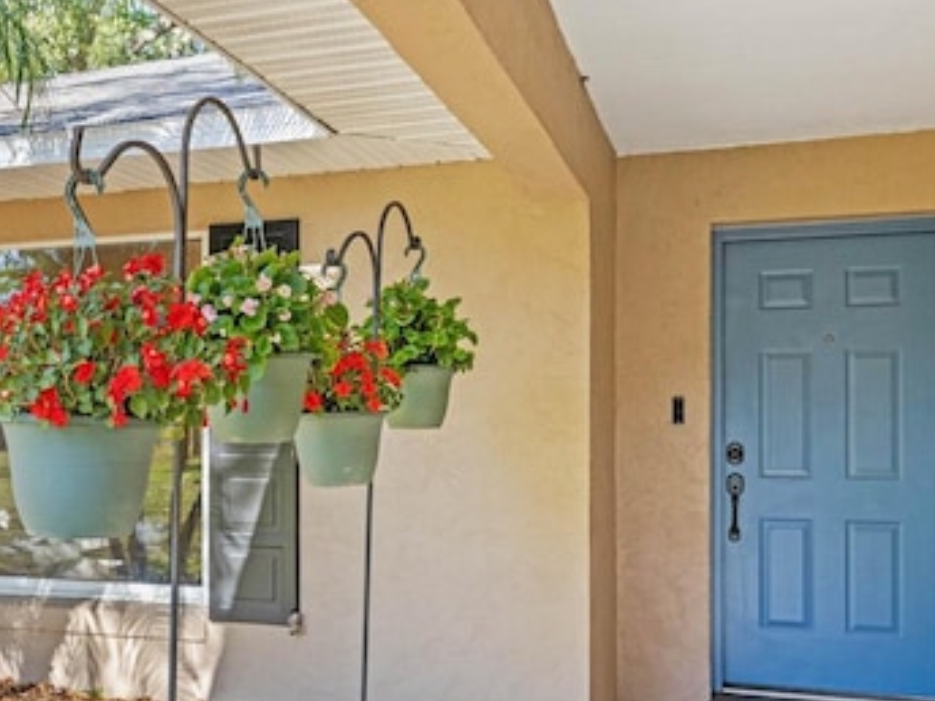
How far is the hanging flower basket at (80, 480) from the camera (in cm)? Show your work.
Endpoints: (2, 433), (161, 433)
Actual size ≈ 27.3 cm
Size in the image = 161 - 2 = 159 px
Focal length ≈ 1000 px
Distance from the camera = focal length × actual size / size in the image = 1000 × 27.3 / 159 = 171.7 cm
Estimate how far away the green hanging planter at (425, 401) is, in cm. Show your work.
Endpoints: (388, 415), (447, 415)
Actual size ≈ 17.2 cm
Size in the image = 447 - 388 = 59 px
Distance from the camera = focal length × actual size / size in the image = 1000 × 17.2 / 59 = 291.5 cm
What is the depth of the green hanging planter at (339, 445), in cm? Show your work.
Endpoints: (295, 447), (380, 447)
Actual size ≈ 21.2 cm
Size in the image = 380 - 295 = 85 px
Distance from the camera = focal length × actual size / size in the image = 1000 × 21.2 / 85 = 249.4 cm
